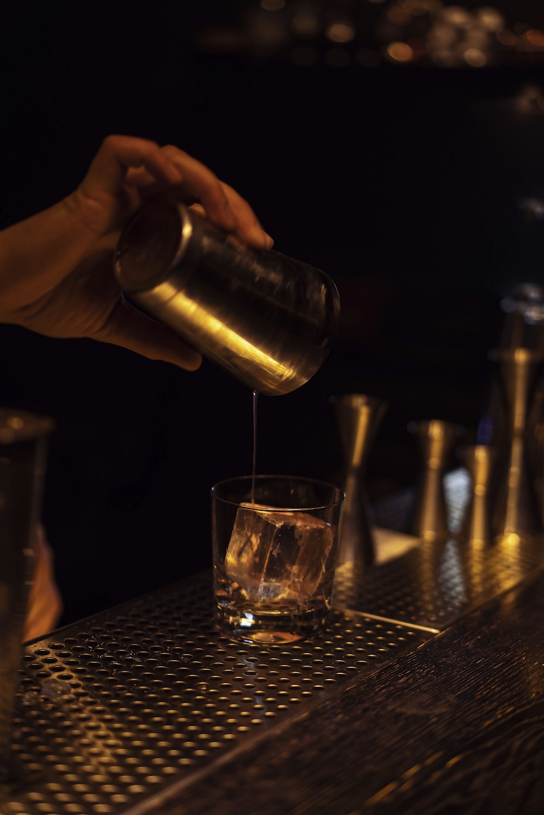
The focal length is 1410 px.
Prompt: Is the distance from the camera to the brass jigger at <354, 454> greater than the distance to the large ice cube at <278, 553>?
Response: Yes.

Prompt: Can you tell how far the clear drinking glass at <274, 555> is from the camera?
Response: 32.7 inches.

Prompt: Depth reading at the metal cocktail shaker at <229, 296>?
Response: 30.0 inches.

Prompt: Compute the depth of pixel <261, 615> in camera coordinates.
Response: 33.3 inches.

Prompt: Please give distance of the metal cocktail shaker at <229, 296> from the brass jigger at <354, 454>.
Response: 13.1 inches.

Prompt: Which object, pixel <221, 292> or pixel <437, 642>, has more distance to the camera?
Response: Pixel <437, 642>.

